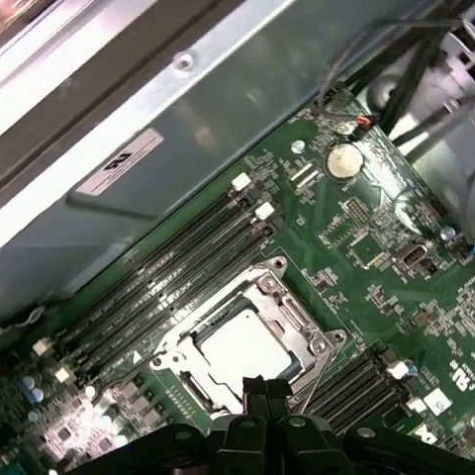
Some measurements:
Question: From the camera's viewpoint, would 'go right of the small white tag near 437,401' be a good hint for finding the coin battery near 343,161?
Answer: no

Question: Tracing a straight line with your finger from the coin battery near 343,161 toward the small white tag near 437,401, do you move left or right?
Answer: right

